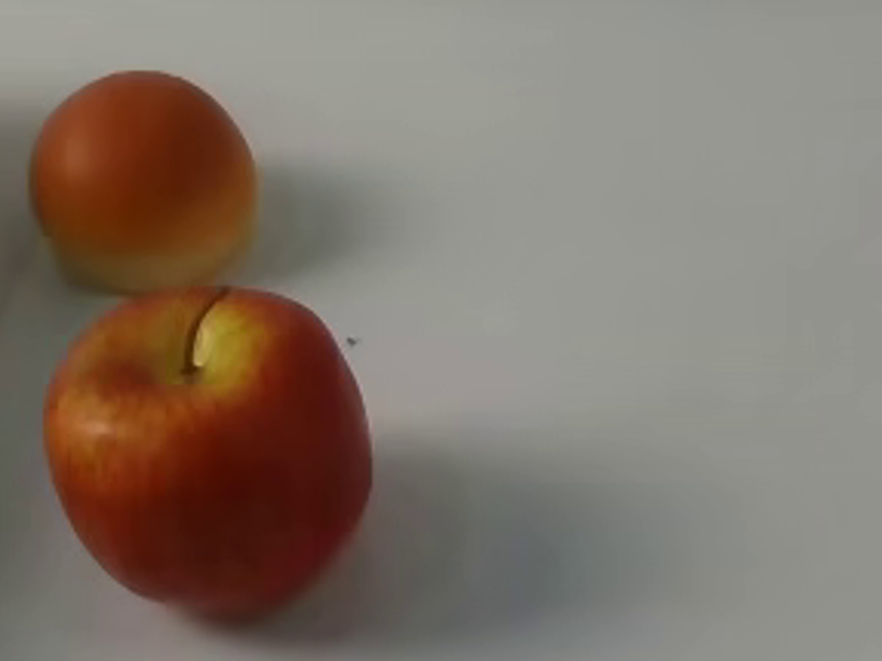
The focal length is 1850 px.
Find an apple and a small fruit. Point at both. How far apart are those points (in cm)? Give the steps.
Apple: at (207, 447), depth ≈ 42.5 cm
Small fruit: at (145, 176), depth ≈ 54.2 cm
Gap in the image plane ≈ 9.1 cm
Depth gap = 54.2 − 42.5 = 11.7 cm
Distance = √(gap in the image plane² + depth gap²) = √(9.1² + 11.7²) = 14.8 cm
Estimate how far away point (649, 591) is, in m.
0.469
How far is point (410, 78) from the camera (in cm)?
63.2
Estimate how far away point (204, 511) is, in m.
0.429
